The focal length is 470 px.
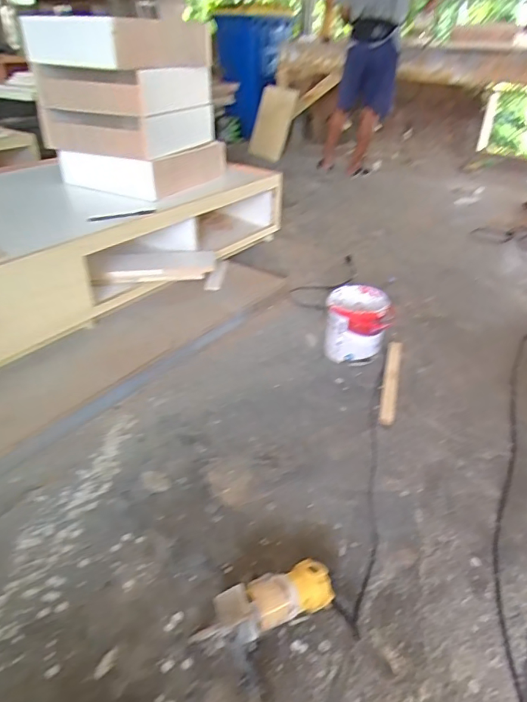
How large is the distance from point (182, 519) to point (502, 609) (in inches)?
24.52

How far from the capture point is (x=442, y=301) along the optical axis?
174.2cm

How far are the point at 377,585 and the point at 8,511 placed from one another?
76.5 centimetres

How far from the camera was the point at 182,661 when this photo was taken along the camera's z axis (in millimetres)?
769

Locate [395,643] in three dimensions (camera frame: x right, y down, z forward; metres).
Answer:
(0.222, 0.492, 0.792)

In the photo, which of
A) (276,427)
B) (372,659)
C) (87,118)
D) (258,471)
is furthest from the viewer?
(87,118)

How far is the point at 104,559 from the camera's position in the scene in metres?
0.908

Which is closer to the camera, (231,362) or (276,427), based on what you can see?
(276,427)

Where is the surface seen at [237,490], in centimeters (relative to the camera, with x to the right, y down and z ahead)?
(-5.7, 30.8, 104.2)

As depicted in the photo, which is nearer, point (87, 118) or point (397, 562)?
point (397, 562)

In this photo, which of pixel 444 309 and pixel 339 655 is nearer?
pixel 339 655

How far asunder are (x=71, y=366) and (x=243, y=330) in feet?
1.755

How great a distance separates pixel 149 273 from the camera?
1545 millimetres

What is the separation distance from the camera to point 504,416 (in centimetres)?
125.4

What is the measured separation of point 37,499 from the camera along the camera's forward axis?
39.99 inches

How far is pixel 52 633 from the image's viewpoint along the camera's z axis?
79.6cm

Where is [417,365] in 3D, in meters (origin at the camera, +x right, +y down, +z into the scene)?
(0.467, 0.044, 1.428)

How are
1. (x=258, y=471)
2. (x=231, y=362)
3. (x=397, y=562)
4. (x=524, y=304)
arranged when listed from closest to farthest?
(x=397, y=562)
(x=258, y=471)
(x=231, y=362)
(x=524, y=304)

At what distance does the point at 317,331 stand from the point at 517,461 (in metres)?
0.717

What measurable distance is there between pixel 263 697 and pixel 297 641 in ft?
0.334

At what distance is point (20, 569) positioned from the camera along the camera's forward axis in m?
0.887

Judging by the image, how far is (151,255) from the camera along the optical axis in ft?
5.659

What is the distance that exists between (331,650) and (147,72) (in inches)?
61.46
